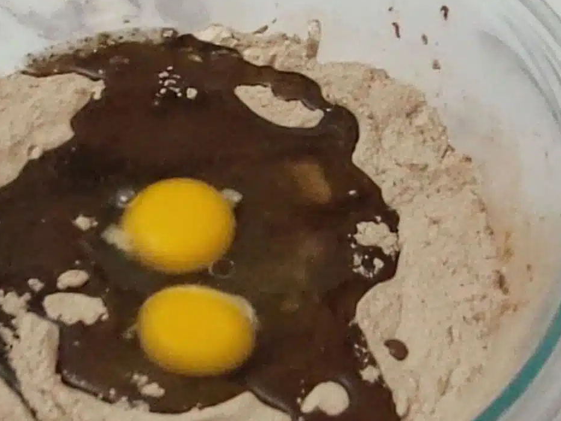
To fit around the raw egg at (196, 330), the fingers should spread 3.8 cm.
